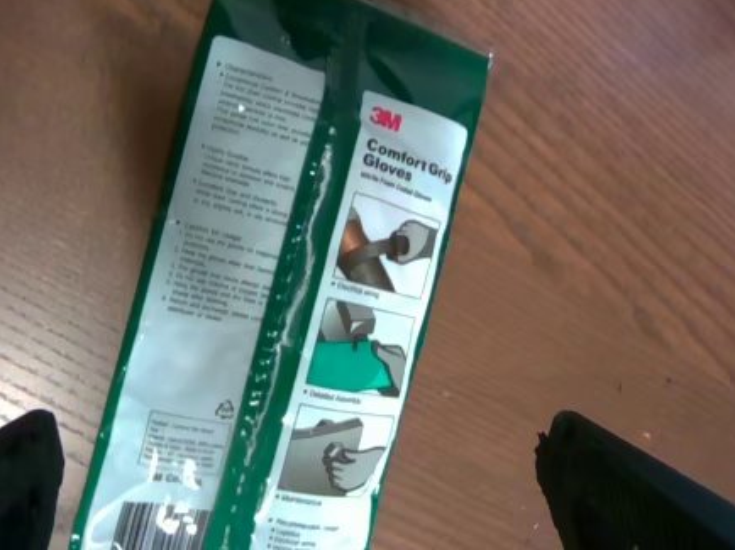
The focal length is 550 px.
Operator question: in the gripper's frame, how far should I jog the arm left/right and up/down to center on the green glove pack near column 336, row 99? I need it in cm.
1.6 cm right; 2.4 cm up.
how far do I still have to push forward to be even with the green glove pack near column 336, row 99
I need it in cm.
17.4 cm.
